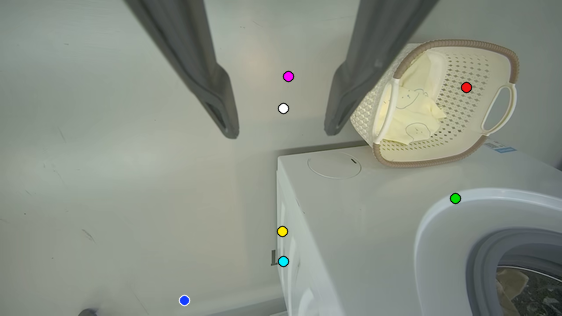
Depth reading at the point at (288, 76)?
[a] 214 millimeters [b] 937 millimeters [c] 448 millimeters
c
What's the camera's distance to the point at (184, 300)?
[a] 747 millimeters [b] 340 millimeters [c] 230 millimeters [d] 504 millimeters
a
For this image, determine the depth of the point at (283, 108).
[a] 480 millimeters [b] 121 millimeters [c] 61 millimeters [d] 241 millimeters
a
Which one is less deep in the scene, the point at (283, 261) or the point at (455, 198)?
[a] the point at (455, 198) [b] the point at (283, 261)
a
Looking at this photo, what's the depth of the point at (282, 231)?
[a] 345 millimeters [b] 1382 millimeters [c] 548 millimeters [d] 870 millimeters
c
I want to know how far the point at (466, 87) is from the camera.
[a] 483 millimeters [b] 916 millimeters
a
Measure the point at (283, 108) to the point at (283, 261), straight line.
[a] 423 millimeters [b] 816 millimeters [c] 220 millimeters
a
